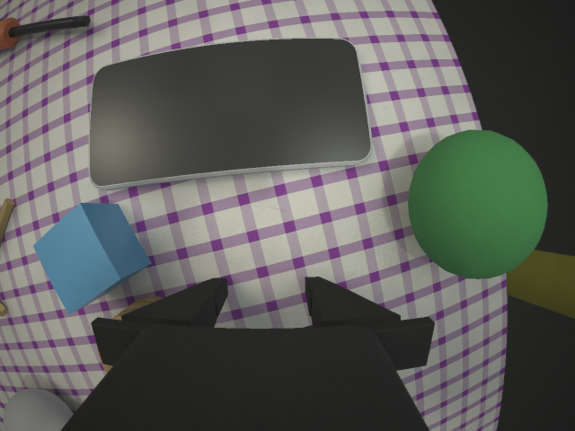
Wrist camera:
I need to know which is nearer the camera, the block at [90, 253] or the phone at [228, 111].
The block.
How do the screwdriver at [44, 26] and the ball at [477, 204] compare, which is closer to the camera?
The ball.
please estimate depth for the bulb at [35, 411]
Measure in millimetres. No need to be exact.
About 109 mm.
How far do you reckon the spot at pixel [253, 49] is from the screwdriver at [44, 26] in millimetres? No need to be exact.
About 153 mm.
Give me the depth of the spot at pixel [352, 33]. Measure in millimetres. No need to be exact.
About 157 mm.
In the actual world, the ball at [477, 204] is how far from the phone at [228, 111] in millimetres? No need to be exact.
About 124 mm.
